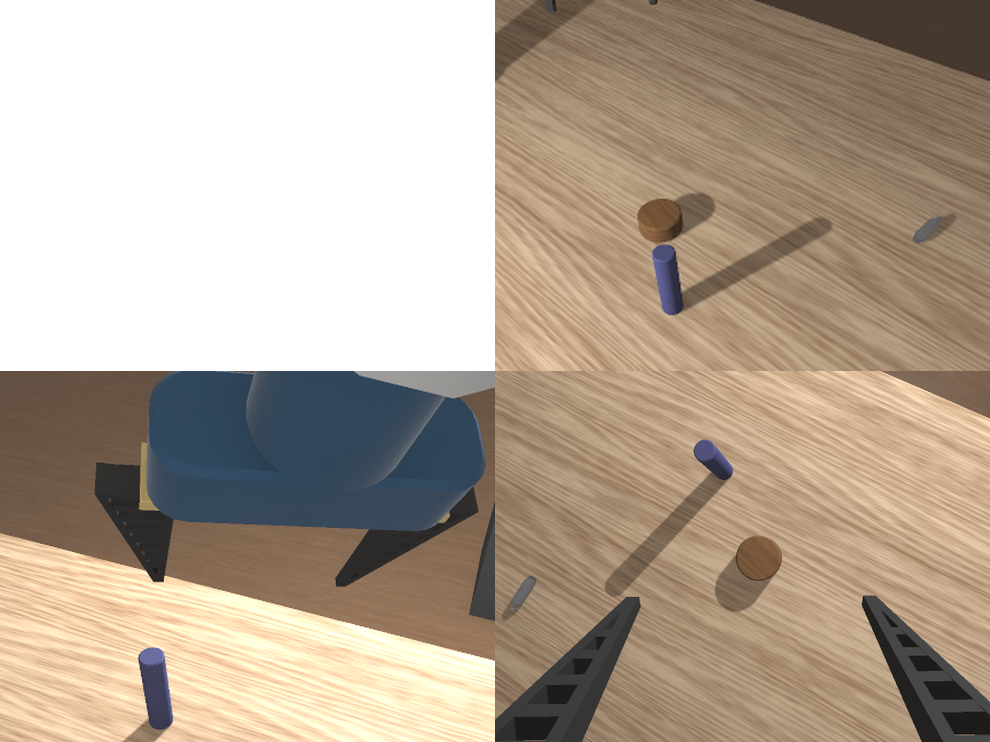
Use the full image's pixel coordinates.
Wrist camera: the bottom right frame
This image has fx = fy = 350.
Work out how far the plug at 523,592 is from the cylinder at 713,459. Measure in centimetres. A rough figure will do. Number only. Answer: 27
Measure how far the surface at 837,465 and the surface at 663,535 are from each other. Measure in centimetres. A rough figure will do. Number only. Answer: 20
Looking at this photo, what's the depth of the plug at 523,592? Measure in centimetres. A rough figure will do. Number only. Answer: 40
how far the surface at 831,487 from the surface at 684,421
Measure in centimetres. A rough figure will do. Number only. Answer: 18
distance from camera to the surface at 649,516? Measure in centimetres. A rough figure will do. Number only. Answer: 39
